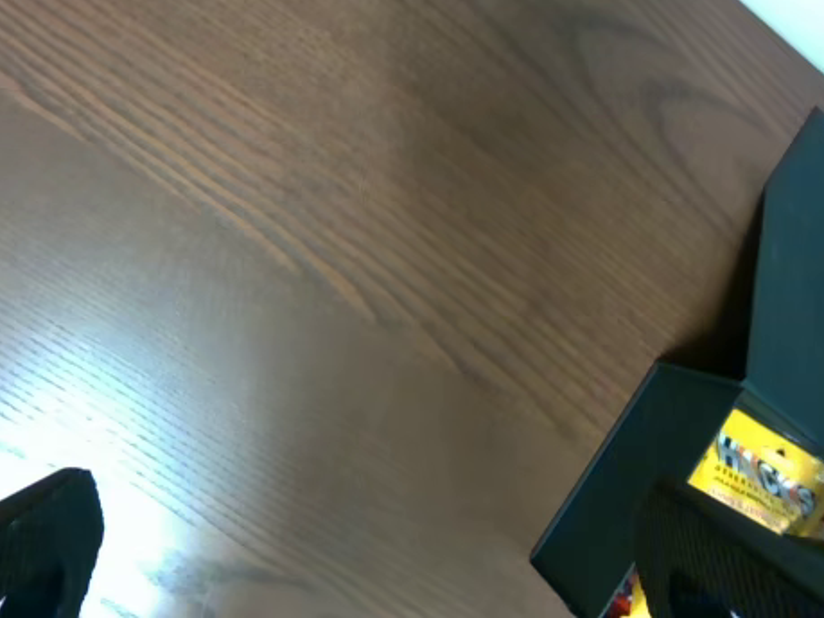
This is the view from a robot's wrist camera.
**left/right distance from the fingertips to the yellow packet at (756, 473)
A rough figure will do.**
The horizontal offset in the image from the tool tip to the yellow packet at (756, 473) is 25 cm right.

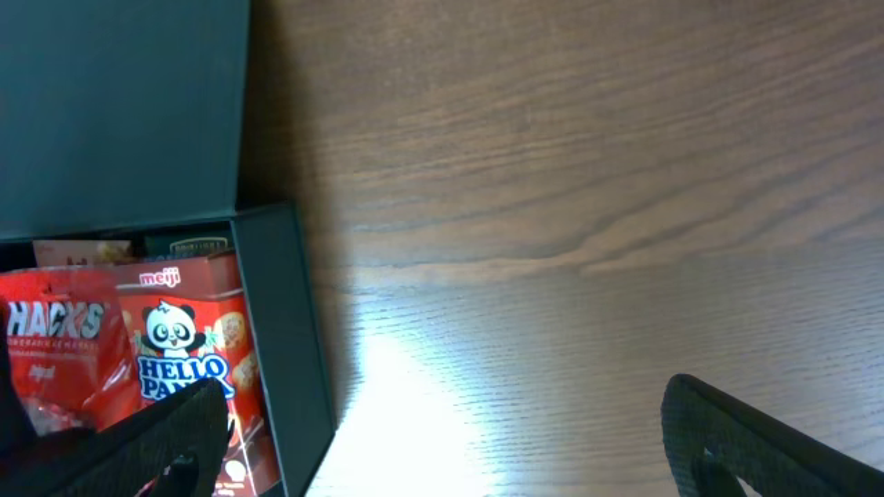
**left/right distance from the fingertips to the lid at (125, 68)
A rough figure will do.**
The horizontal offset in the image from the tool tip to the lid at (125, 68) is 19 cm left.

